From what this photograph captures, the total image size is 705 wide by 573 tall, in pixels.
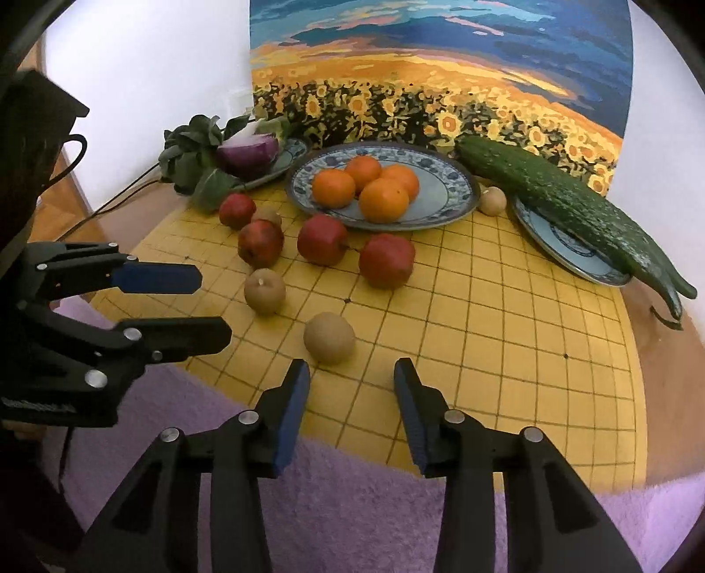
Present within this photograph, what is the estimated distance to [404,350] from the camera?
137 mm

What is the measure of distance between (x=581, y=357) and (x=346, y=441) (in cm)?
15.1

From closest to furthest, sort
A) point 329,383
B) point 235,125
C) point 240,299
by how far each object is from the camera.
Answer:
point 329,383 → point 240,299 → point 235,125

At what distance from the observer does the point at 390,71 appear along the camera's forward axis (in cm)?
22.6

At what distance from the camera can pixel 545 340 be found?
0.13 meters

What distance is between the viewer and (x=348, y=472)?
9.5 centimetres

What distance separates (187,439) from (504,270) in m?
0.20

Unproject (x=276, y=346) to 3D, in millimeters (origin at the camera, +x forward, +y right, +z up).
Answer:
(140, -41, -27)

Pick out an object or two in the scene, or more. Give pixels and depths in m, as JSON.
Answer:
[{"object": "long cucumber", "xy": [573, 207], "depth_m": 0.160}, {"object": "big blue-patterned plate", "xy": [445, 194], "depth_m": 0.224}]

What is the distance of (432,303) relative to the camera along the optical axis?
6.10 inches

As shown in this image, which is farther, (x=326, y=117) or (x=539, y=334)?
(x=326, y=117)

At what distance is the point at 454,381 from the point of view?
0.12m

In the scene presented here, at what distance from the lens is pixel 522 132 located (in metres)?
0.21

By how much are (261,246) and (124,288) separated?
91 millimetres

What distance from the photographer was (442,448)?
65mm

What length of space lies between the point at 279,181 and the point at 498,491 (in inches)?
12.16

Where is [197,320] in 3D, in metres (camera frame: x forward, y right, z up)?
(0.102, -0.067, -0.010)

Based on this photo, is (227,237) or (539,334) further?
(227,237)
